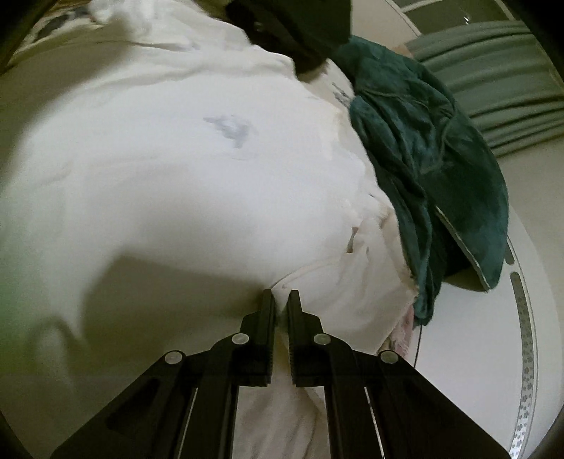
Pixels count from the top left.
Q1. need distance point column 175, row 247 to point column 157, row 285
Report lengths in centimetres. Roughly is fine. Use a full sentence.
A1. The direct distance between point column 175, row 247 and point column 157, row 285 works out to 2 cm.

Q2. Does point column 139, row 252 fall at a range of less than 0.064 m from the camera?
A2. No.

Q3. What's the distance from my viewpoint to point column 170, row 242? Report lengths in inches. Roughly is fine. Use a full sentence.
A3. The distance between the lens and point column 170, row 242 is 4 in.

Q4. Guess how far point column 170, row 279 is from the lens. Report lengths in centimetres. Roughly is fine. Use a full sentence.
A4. Measured from the camera, point column 170, row 279 is 9 cm away.

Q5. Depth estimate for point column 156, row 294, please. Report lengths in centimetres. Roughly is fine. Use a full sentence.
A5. The camera sees point column 156, row 294 at a depth of 8 cm.

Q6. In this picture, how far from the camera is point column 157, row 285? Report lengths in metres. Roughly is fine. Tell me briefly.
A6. Point column 157, row 285 is at a depth of 0.08 m.

